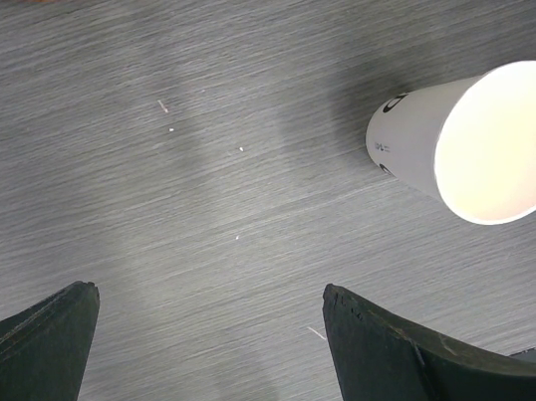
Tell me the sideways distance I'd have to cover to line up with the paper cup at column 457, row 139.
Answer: Relative to the jaws, the side-to-side position of the paper cup at column 457, row 139 is 13.5 cm right.
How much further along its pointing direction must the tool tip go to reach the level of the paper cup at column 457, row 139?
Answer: Along where the gripper points, the separation between its tips and the paper cup at column 457, row 139 is 9.4 cm.
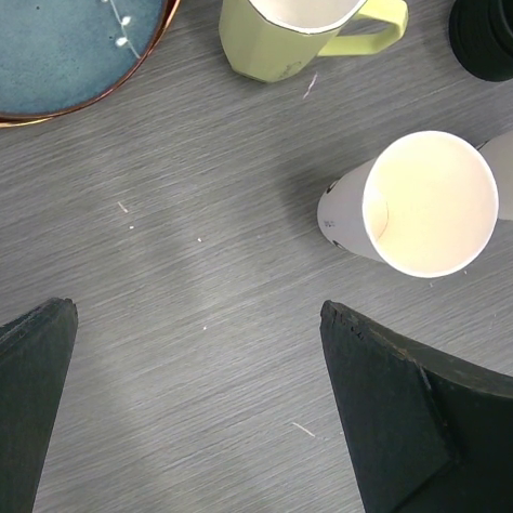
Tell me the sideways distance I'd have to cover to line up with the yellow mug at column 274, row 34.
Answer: Relative to the jaws, the side-to-side position of the yellow mug at column 274, row 34 is 4.5 cm right.
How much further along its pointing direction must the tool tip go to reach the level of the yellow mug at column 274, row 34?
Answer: Along where the gripper points, the separation between its tips and the yellow mug at column 274, row 34 is 17.6 cm.
